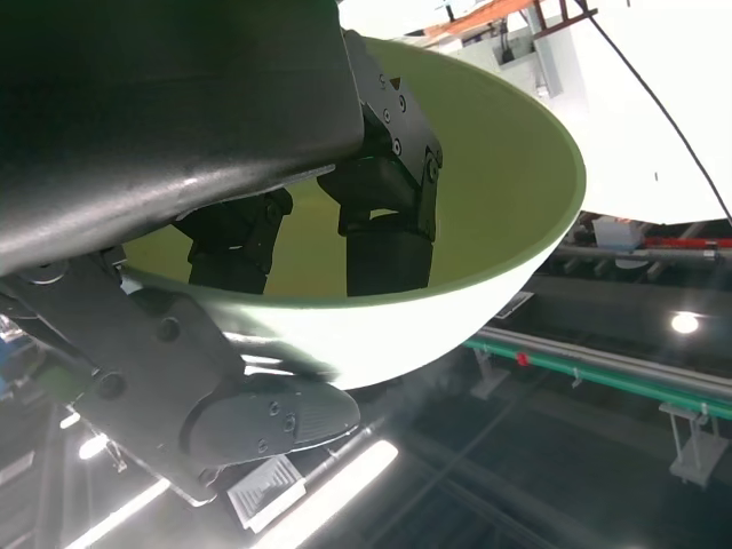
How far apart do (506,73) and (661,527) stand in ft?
9.64

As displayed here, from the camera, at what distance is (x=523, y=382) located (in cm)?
388.8

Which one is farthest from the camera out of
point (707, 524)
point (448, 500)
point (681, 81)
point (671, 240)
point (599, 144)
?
point (671, 240)

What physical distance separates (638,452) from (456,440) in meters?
1.33

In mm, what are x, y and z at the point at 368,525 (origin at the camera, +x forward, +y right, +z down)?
(3486, -43, 1958)

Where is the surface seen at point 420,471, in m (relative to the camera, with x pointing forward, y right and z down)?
(3.663, 0.377, 1.609)

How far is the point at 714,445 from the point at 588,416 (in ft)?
2.58

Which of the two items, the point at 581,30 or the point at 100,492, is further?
the point at 100,492

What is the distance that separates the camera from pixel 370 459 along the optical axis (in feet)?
12.12

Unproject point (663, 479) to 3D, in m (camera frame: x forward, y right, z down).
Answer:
(2.901, 1.899, 1.340)

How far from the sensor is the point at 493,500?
326.1cm

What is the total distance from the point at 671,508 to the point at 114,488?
13.543 ft

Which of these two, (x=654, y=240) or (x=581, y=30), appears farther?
(x=654, y=240)

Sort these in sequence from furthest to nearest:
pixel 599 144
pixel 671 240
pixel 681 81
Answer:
pixel 671 240
pixel 599 144
pixel 681 81

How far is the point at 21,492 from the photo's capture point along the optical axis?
3615 mm

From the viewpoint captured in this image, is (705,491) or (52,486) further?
(52,486)

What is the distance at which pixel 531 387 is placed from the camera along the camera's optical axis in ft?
12.56

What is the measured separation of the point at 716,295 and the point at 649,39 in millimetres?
3051

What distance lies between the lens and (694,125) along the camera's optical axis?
4.873 ft

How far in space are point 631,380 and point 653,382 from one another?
0.14 meters

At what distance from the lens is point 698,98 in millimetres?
1437

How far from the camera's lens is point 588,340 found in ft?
12.55

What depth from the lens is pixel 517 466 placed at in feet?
11.10
